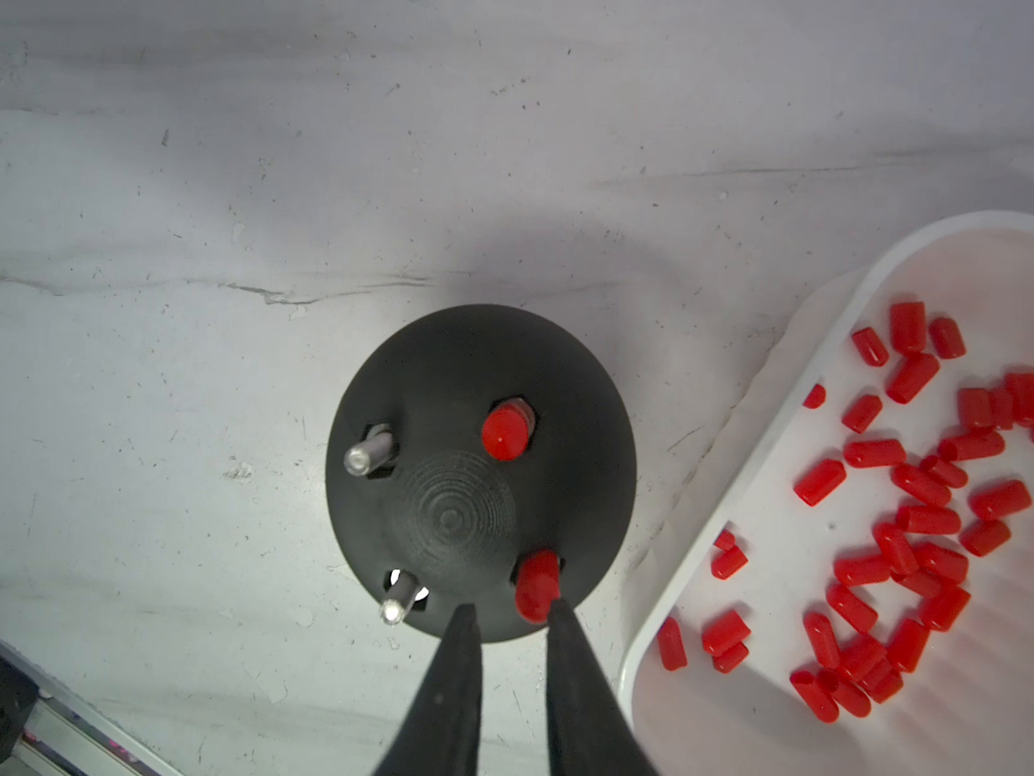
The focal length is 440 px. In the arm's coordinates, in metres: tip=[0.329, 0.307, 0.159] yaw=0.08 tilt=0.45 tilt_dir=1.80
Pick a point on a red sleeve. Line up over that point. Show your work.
Red sleeve: pixel (537, 584)
Going straight down, the gripper lands at: (514, 592)
Error right in the picture ≈ 0.005 m
Error up in the picture ≈ 0.002 m
Picture right, in the arm's axes = (cos(yaw), sin(yaw)) = (cos(0.08), sin(0.08)) = (0.997, 0.080)
Picture up, in the arm's axes = (-sin(yaw), cos(yaw)) = (-0.080, 0.997)
Move = error right × picture right + error up × picture up = 0.005 × (0.997, 0.080) + 0.002 × (-0.080, 0.997) = (0.005, 0.002) m
Target = tip + move = (0.329, 0.307) + (0.005, 0.002) = (0.334, 0.309) m
Distance to move = √(0.005² + 0.002²) = 0.005 m
Already lined up (within 0.02 m)? 0.005 < 0.02, so yes
